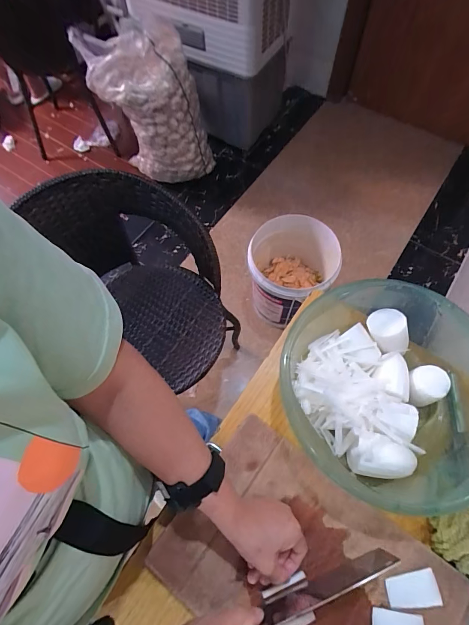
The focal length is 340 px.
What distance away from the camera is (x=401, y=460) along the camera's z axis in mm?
459

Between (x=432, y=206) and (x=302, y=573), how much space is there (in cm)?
157.6

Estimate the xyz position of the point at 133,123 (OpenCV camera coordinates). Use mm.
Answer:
(-418, -779, 1392)

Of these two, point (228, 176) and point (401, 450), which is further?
point (228, 176)

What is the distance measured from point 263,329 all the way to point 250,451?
894 mm

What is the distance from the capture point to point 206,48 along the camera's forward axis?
1356mm

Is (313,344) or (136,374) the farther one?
(313,344)

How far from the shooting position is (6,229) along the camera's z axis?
209mm

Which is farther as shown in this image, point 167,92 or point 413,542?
point 167,92

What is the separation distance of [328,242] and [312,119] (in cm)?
83.5

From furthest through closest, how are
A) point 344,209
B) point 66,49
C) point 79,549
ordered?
point 66,49 → point 344,209 → point 79,549

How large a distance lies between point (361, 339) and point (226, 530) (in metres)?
0.325

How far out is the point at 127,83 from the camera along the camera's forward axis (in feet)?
4.047

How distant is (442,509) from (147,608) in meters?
0.389

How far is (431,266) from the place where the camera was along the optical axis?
4.760 feet

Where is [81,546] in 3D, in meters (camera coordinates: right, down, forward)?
(-0.135, 0.206, 0.298)

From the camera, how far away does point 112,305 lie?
0.326 metres

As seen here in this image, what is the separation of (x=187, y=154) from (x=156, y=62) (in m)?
0.346

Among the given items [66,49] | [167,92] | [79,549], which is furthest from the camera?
[66,49]

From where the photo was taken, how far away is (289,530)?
0.406m

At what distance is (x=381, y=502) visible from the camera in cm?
40.5

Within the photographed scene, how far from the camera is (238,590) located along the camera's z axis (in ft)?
1.402

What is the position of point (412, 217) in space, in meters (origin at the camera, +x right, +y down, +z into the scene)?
(0.805, -0.431, 1.528)
